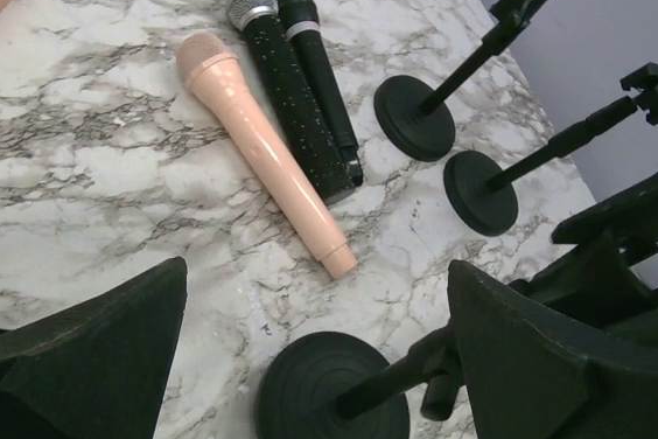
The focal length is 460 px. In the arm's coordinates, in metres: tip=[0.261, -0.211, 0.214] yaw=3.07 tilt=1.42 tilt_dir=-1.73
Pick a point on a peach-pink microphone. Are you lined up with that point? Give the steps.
Peach-pink microphone: pixel (208, 65)
Going straight down, the gripper lands at: (170, 373)
Offset right in the picture ~ -0.022 m, after correcting for the viewing angle (in raw pixels, the point is right of the landing spot)
Offset up in the picture ~ 0.225 m
Picture right, in the arm's axes = (cos(yaw), sin(yaw)) = (cos(3.07), sin(3.07)) = (-0.997, 0.072)
Picture up, in the arm's axes = (-sin(yaw), cos(yaw)) = (-0.072, -0.997)
Move = offset right * picture right + offset up * picture up = -0.022 * (-0.997, 0.072) + 0.225 * (-0.072, -0.997) = (0.006, -0.226) m
Goal = tip + move = (0.261, -0.211) + (0.006, -0.226) = (0.267, -0.437) m
Distance to move = sqrt(0.006**2 + (-0.226)**2) = 0.226 m
Lined up (within 0.02 m)? 0.226 >= 0.02, so no
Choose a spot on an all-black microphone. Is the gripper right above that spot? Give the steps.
All-black microphone: pixel (299, 13)
Going straight down, the gripper lands at: (170, 373)
Offset right in the picture ~ 0.054 m
Offset up in the picture ~ 0.345 m
Picture right, in the arm's axes = (cos(yaw), sin(yaw)) = (cos(3.07), sin(3.07)) = (-0.997, 0.072)
Picture up, in the arm's axes = (-sin(yaw), cos(yaw)) = (-0.072, -0.997)
Move = offset right * picture right + offset up * picture up = 0.054 * (-0.997, 0.072) + 0.345 * (-0.072, -0.997) = (-0.079, -0.340) m
Goal = tip + move = (0.261, -0.211) + (-0.079, -0.340) = (0.182, -0.551) m
Distance to move = sqrt((-0.079)**2 + (-0.340)**2) = 0.349 m
Lined up (within 0.02 m)? 0.349 >= 0.02, so no
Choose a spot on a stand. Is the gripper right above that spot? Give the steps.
Stand: pixel (412, 113)
Going straight down, the gripper lands at: (170, 373)
Offset right in the picture ~ 0.210 m
Offset up in the picture ~ 0.298 m
Picture right, in the arm's axes = (cos(yaw), sin(yaw)) = (cos(3.07), sin(3.07)) = (-0.997, 0.072)
Picture up, in the arm's axes = (-sin(yaw), cos(yaw)) = (-0.072, -0.997)
Move = offset right * picture right + offset up * picture up = 0.210 * (-0.997, 0.072) + 0.298 * (-0.072, -0.997) = (-0.231, -0.282) m
Goal = tip + move = (0.261, -0.211) + (-0.231, -0.282) = (0.030, -0.493) m
Distance to move = sqrt((-0.231)**2 + (-0.282)**2) = 0.365 m
Lined up (within 0.02 m)? 0.365 >= 0.02, so no
